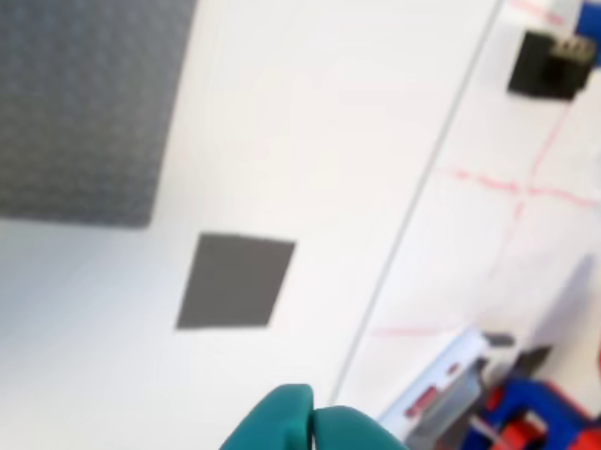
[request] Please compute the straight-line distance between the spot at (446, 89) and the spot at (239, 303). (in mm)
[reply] It's about 143 mm.
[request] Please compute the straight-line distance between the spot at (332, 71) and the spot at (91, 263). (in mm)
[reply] It's about 126 mm.
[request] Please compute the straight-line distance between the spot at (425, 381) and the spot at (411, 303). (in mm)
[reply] It's about 67 mm.
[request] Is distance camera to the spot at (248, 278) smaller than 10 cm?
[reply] no
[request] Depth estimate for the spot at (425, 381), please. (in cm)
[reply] Looks like 34.6 cm.
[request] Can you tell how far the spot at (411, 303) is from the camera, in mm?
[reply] It's about 315 mm away.
